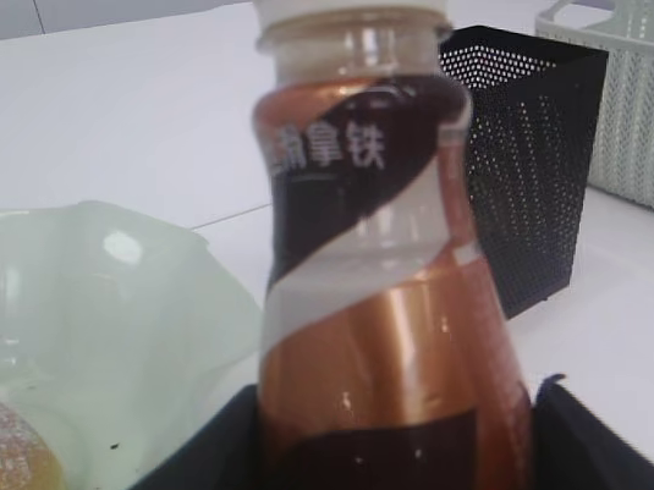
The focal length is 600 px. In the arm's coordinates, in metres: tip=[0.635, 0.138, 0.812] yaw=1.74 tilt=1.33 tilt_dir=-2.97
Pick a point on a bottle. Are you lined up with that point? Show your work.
Bottle: at (379, 365)
Where the gripper would land if it went straight down: (402, 431)
Offset right in the image ≈ -0.004 m
Offset up in the image ≈ -0.018 m, ignoring height (the point only appears above the landing spot because of the viewpoint)
Image right, in the arm's axes = (cos(yaw), sin(yaw)) = (cos(1.74), sin(1.74)) = (-0.168, 0.986)
Image up, in the arm's axes = (-sin(yaw), cos(yaw)) = (-0.986, -0.168)
Move = offset right * image right + offset up * image up = -0.004 * (-0.168, 0.986) + (-0.018) * (-0.986, -0.168) = (0.018, -0.001) m
New position = tip + move = (0.635, 0.138) + (0.018, -0.001) = (0.653, 0.137) m
Distance to move = sqrt(0.018^2 + (-0.001)^2) = 0.018 m
Lined up (within 0.02 m)? 0.018 < 0.02, so yes
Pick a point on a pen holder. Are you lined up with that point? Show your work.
Pen holder: at (532, 159)
Where the gripper would land if it went straight down: (402, 431)
Offset right in the image ≈ 0.049 m
Offset up in the image ≈ 0.128 m
Image right, in the arm's axes = (cos(yaw), sin(yaw)) = (cos(1.74), sin(1.74)) = (-0.168, 0.986)
Image up, in the arm's axes = (-sin(yaw), cos(yaw)) = (-0.986, -0.168)
Move = offset right * image right + offset up * image up = 0.049 * (-0.168, 0.986) + 0.128 * (-0.986, -0.168) = (-0.134, 0.027) m
New position = tip + move = (0.635, 0.138) + (-0.134, 0.027) = (0.501, 0.165) m
Distance to move = sqrt((-0.134)^2 + 0.027^2) = 0.137 m
Lined up (within 0.02 m)? 0.137 >= 0.02, so no
